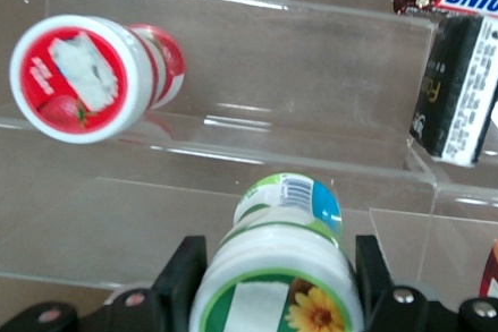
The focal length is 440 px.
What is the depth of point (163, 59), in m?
0.230
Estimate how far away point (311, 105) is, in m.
0.355
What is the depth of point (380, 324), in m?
0.094
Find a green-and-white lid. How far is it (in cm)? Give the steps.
Location: (276, 313)
Edge pixels: (194, 300), (359, 300)
Apparent size = 359 - 194 = 165 px
Actual size: about 4.8 cm
Depth = focal length * actual size / apparent size = 440 * 4.8 / 165 = 12.8 cm
